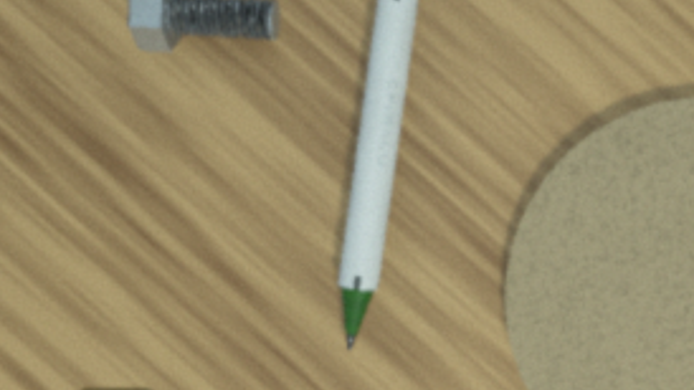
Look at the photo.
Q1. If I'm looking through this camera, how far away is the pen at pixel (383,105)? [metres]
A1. 0.245 m.

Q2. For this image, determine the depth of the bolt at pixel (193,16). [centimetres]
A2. 24.9 cm.

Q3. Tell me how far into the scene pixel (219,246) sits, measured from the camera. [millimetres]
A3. 260 mm.

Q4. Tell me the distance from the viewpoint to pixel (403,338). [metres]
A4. 0.254 m.

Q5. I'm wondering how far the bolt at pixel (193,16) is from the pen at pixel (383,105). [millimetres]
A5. 48 mm.

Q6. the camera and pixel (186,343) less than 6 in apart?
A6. No.

